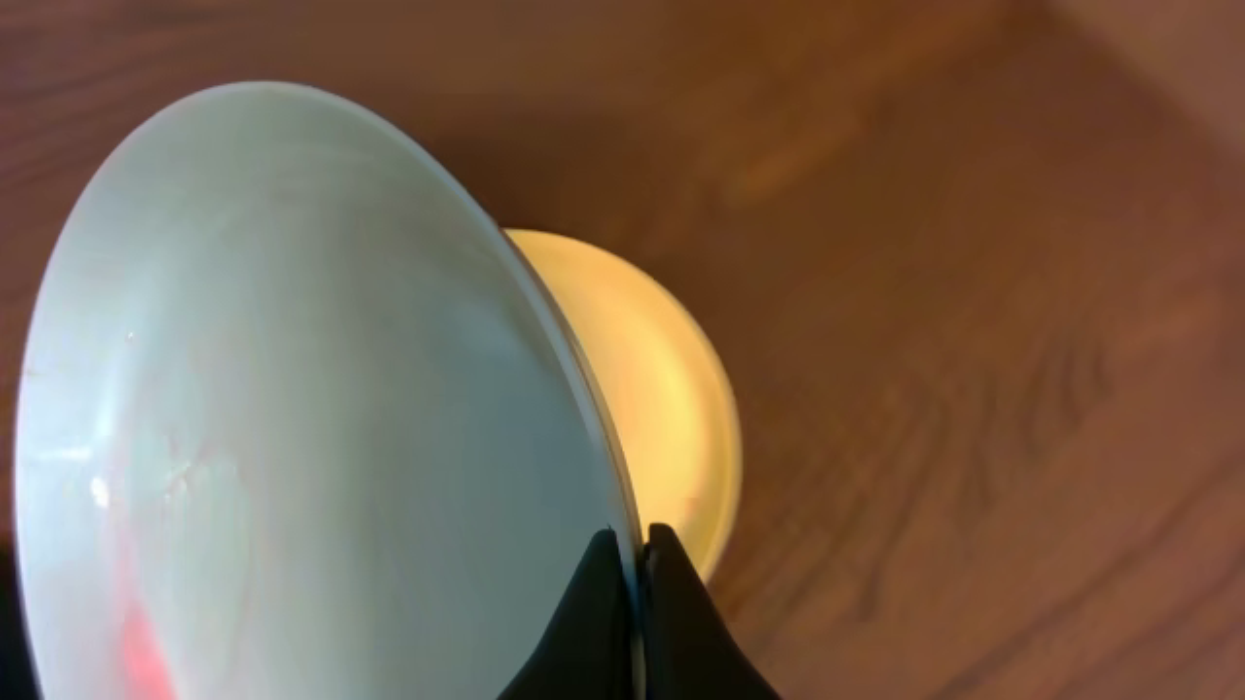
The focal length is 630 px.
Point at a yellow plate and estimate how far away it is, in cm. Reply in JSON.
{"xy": [670, 407], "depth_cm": 26.8}
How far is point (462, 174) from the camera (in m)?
0.31
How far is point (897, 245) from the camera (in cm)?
31.0
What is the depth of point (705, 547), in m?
0.24
